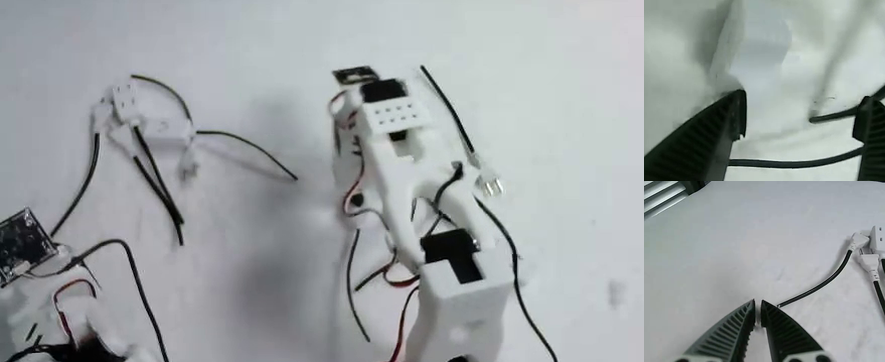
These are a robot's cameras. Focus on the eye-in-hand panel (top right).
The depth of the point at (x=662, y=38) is 5.5 inches.
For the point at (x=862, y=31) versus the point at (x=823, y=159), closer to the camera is the point at (x=862, y=31).
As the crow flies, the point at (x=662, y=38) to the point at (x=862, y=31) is 3.6 inches.
